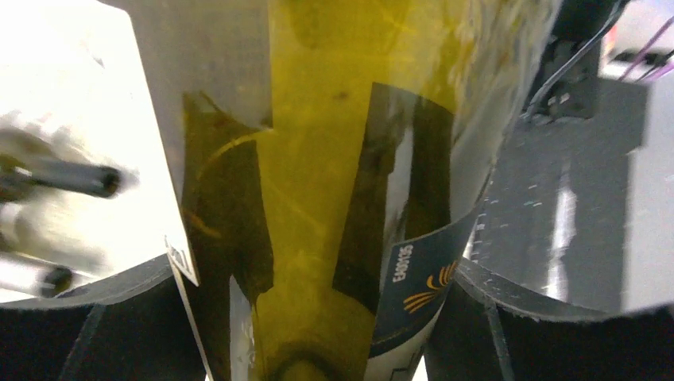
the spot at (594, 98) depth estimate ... 30.9 cm.
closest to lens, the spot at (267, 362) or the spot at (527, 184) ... The spot at (267, 362).
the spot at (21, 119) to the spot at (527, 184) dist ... 54.9 cm.
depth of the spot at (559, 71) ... 31.6 cm.
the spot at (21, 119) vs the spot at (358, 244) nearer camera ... The spot at (358, 244).
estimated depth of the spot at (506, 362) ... 6.4 cm.
